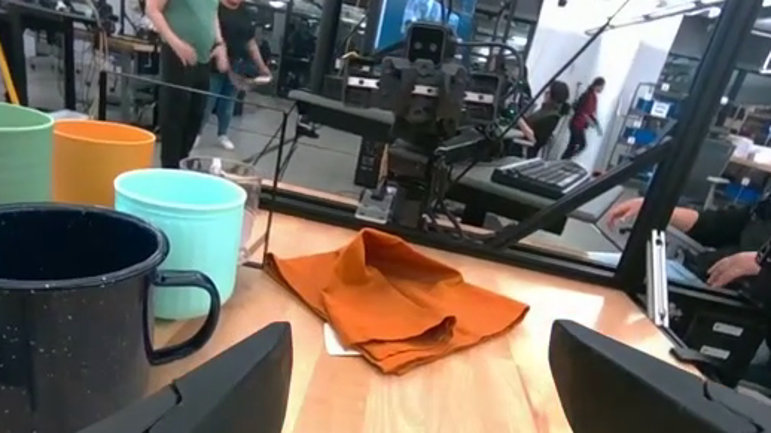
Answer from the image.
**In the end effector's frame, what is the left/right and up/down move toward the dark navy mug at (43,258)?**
left: 196mm, down: 33mm

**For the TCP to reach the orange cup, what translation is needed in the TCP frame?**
left: 218mm, up: 13mm, forward: 268mm

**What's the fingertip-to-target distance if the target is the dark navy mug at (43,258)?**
~249mm

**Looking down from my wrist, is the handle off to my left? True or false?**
true

